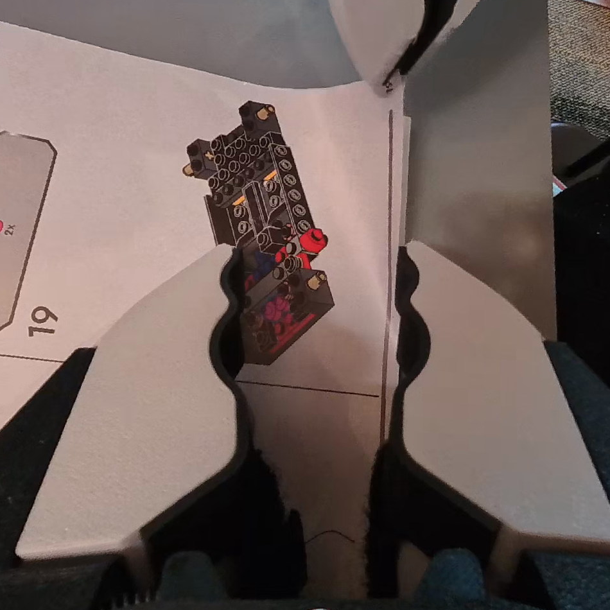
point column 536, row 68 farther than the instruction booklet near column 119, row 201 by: 4.4 centimeters.
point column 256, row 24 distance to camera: 17.1 centimeters.
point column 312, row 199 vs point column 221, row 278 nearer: Point column 221, row 278.
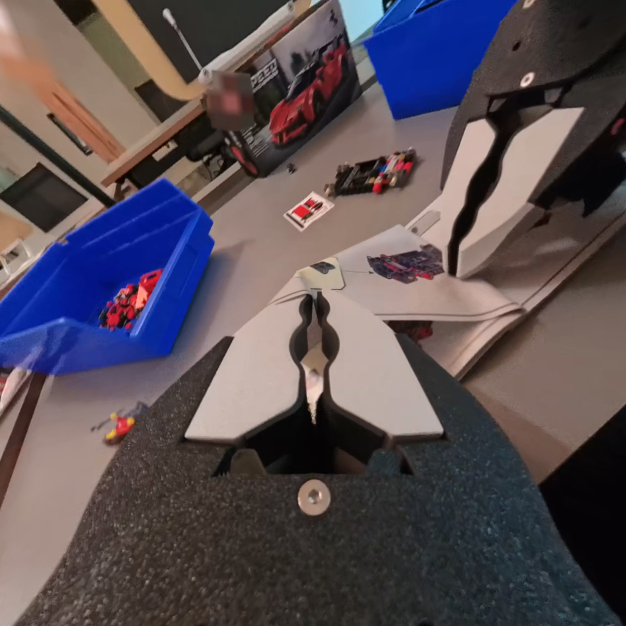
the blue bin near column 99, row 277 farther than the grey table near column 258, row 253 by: 14.5 centimeters.
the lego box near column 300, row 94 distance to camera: 46.1 centimeters.
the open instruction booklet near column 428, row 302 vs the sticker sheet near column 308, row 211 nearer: The open instruction booklet.
